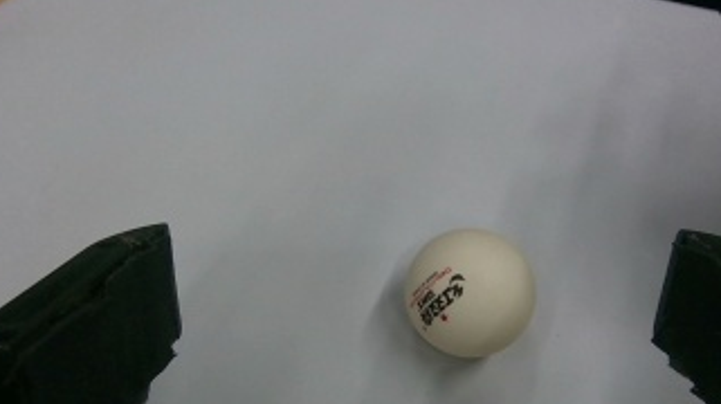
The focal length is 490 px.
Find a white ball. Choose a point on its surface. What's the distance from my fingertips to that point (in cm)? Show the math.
Where the fingertips would meet: at (412, 260), depth: about 11.4 cm
White ball: at (470, 283), depth: about 13.5 cm
Forward = object depth - fingertip depth = 13.5 - 11.4 = 2.1 cm
Right of the fingertips: about 1.8 cm
Down from the fingertips: about 0.8 cm
Straight-line distance = sqrt(forward^2 + right^2 + down^2) = sqrt(2.1^2 + 1.8^2 + 0.8^2) = 2.9 cm
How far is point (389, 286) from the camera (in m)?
0.178
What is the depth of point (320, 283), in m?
0.178
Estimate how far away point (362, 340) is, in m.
0.167
